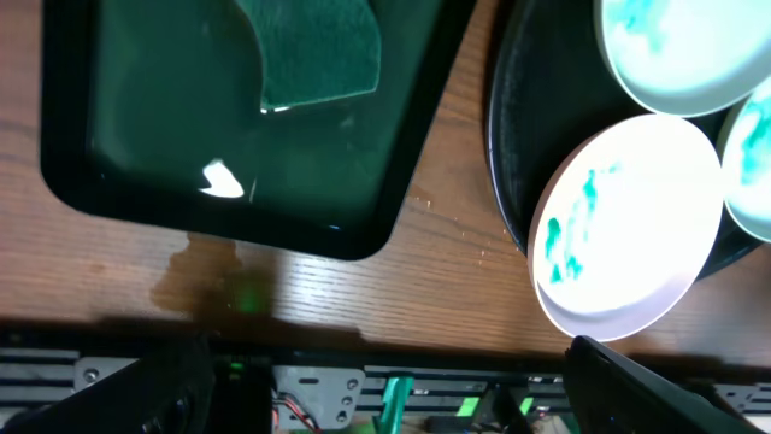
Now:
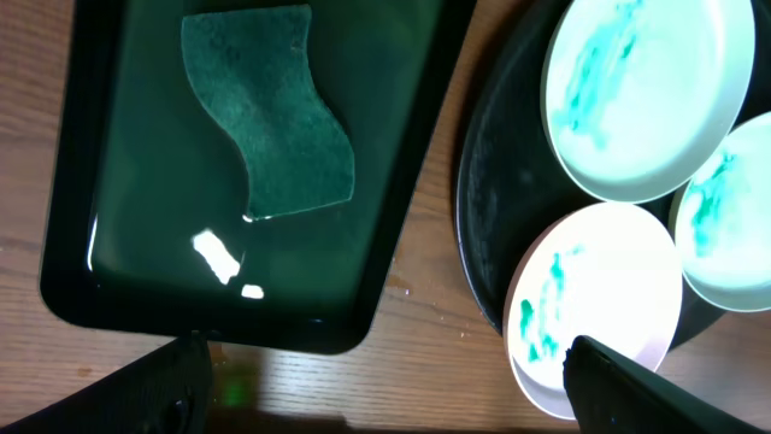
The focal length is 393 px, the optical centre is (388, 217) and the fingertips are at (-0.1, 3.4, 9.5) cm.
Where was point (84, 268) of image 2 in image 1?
[86, 153]
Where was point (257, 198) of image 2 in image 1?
[272, 83]
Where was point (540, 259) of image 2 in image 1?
[573, 175]
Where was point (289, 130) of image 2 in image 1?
[308, 1]
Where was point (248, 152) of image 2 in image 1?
[262, 27]
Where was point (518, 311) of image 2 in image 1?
[545, 230]
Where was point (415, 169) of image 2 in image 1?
[447, 60]
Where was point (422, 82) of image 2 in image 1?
out of view
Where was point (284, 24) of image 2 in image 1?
out of view
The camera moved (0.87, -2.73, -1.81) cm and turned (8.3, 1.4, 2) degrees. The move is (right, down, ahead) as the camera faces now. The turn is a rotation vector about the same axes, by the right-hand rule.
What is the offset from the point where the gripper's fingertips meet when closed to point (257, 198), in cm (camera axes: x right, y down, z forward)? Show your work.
Match in image 1: (272, 83)
Lens distortion: small
Without the rotation = (272, 83) rotated by (-8.3, -1.4, -2) degrees = (262, 147)
Parallax in y = 147 − 198 = -51 px
Pixels from centre = 147 − 217 = -70 px
Depth = (focal length × move down − pixels from centre × move ahead) ÷ parallax = (393 × (-2.73) − (-70) × (-1.81)) ÷ (-51) = (-1072.89 − 126.7) ÷ (-51) = -1199.59 ÷ (-51) = 23.5 cm
Right of the camera = (x − centre x) × depth ÷ focal length = (257 − 388) × 23.5 ÷ 393 = -7.8 cm
Down from the camera = (y − centre y) × depth ÷ focal length = (198 − 217) × 23.5 ÷ 393 = -1.1 cm
Offset = (right, down, depth) − fingertips = (-7.8, -1.1, 23.5) − (-0.1, 3.4, 9.5) = (-7.7, -4.5, 14.0) cm
Would the fingertips close on that exact spot? no
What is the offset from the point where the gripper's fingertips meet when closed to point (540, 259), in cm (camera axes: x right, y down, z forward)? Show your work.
Match in image 1: (573, 175)
Lens distortion: small
Without the rotation = (573, 175) rotated by (-8.3, -1.4, -2) degrees = (560, 226)
Parallax in y = 226 − 259 = -33 px
Pixels from centre = 226 − 217 = 9 px
Depth = (focal length × move down − pixels from centre × move ahead) ÷ parallax = (393 × (-2.73) − 9 × (-1.81)) ÷ (-33) = (-1072.89 − (-16.29)) ÷ (-33) = -1056.6 ÷ (-33) = 32.0 cm
Right of the camera = (x − centre x) × depth ÷ focal length = (540 − 388) × 32.0 ÷ 393 = 12.4 cm
Down from the camera = (y − centre y) × depth ÷ focal length = (259 − 217) × 32.0 ÷ 393 = 3.4 cm
Offset = (right, down, depth) − fingertips = (12.4, 3.4, 32.0) − (-0.1, 3.4, 9.5) = (12.5, 0.0, 22.5) cm
Would the fingertips close on that exact spot? no
